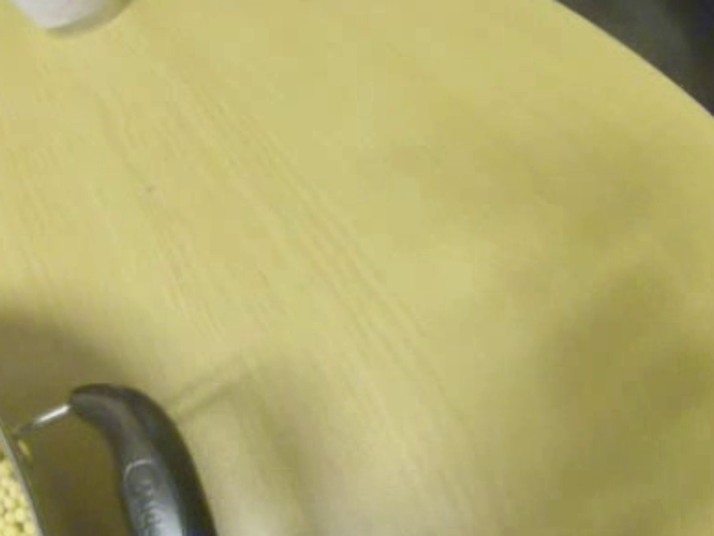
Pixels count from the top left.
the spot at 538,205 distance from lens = 0.243 metres.
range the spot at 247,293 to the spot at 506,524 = 0.137 metres.
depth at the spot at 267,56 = 0.303 metres.
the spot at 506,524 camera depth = 0.181 metres.
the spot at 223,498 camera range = 0.190 metres.
